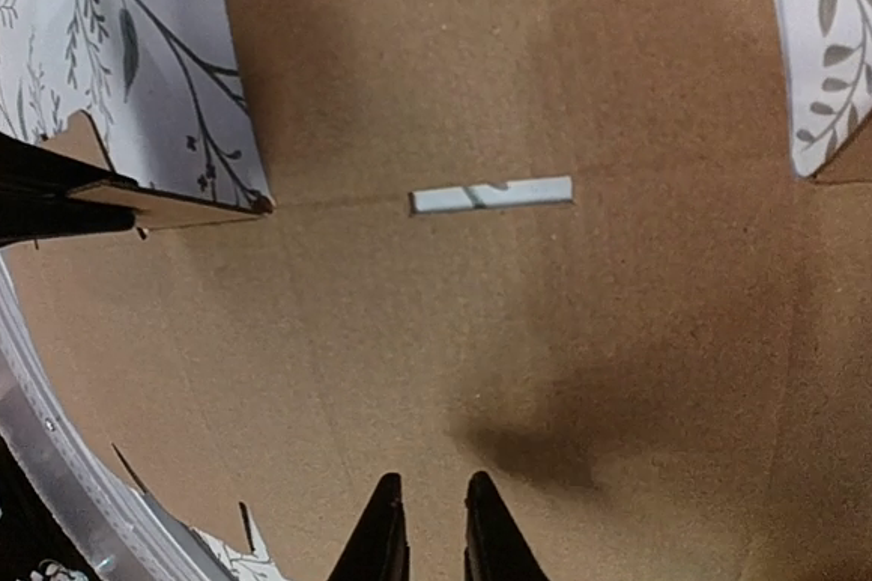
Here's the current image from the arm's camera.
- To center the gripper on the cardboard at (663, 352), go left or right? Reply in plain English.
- The cardboard at (663, 352)? right.
